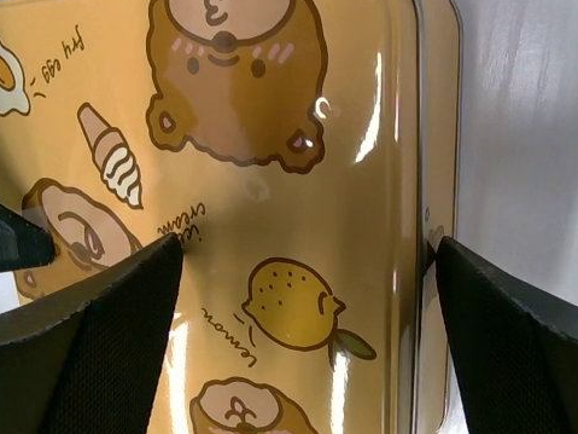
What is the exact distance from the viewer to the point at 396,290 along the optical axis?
118 millimetres

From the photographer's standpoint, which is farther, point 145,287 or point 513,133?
point 513,133

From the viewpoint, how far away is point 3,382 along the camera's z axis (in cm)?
6.8

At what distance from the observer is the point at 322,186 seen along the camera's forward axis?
0.119 m

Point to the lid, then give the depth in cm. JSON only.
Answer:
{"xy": [279, 146], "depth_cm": 12.3}

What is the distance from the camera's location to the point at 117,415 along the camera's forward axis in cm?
10.7

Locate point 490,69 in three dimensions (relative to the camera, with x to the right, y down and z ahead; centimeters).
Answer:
(6.4, -4.7, 14.4)

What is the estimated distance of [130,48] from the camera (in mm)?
141

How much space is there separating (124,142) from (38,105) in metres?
0.046

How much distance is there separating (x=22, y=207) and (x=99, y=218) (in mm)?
49

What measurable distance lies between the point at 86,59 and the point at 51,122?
0.032m

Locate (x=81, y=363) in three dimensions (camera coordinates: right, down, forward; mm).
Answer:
(-38, 27, 90)

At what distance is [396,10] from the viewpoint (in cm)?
9.9

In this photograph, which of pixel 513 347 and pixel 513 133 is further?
pixel 513 133

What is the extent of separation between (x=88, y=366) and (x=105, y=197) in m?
0.086

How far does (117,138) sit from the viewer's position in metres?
0.155

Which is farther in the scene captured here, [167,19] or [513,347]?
[167,19]

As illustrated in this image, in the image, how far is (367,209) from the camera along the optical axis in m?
0.115
